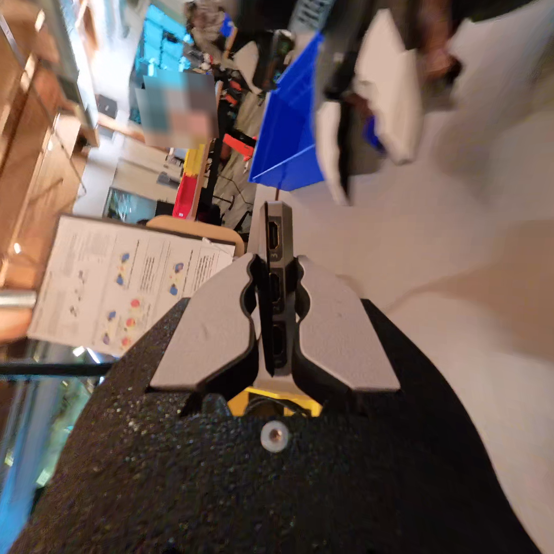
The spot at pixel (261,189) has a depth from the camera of 30 in.
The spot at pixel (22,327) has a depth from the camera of 170 in.
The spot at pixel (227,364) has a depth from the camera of 3 in.
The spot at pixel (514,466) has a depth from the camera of 7 in.
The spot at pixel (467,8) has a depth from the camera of 7 in.
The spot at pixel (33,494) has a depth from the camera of 181 in.
